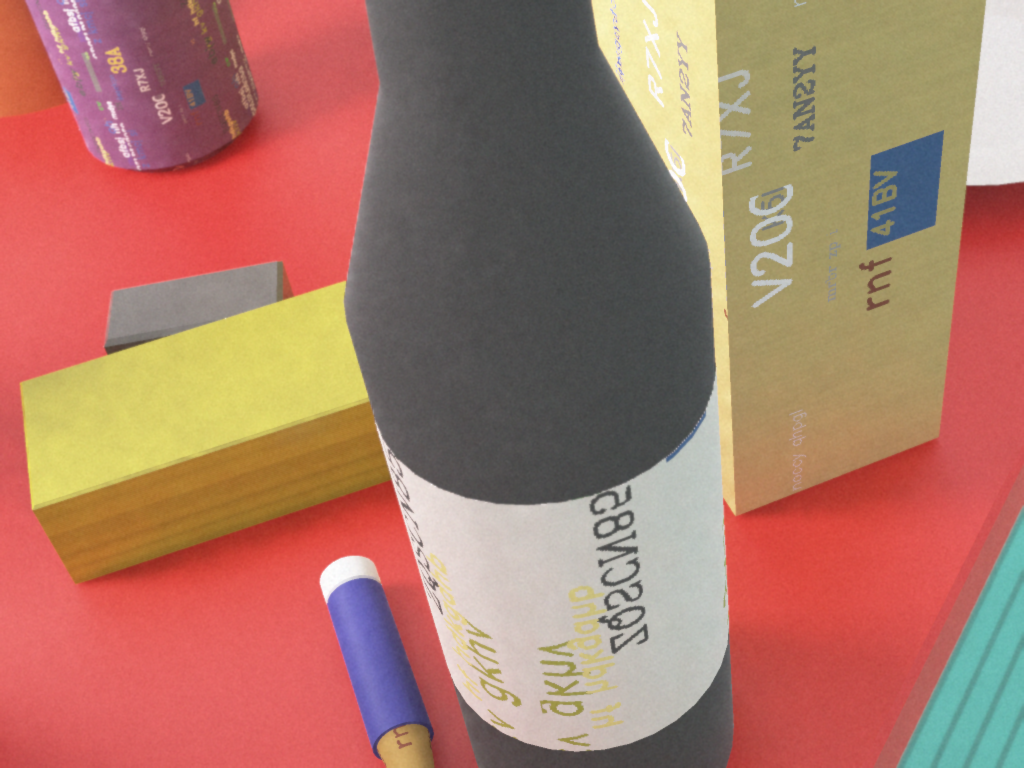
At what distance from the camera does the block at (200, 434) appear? Roughly 36.8 cm
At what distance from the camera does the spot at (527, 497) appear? Roughly 22.6 cm
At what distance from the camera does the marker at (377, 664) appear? Roughly 33.2 cm
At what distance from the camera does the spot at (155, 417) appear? Roughly 37.5 cm
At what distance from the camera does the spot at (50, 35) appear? Roughly 47.5 cm
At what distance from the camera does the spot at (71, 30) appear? Roughly 46.7 cm
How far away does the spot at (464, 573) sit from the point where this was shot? Roughly 24.8 cm
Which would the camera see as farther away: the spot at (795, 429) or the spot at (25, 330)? The spot at (25, 330)
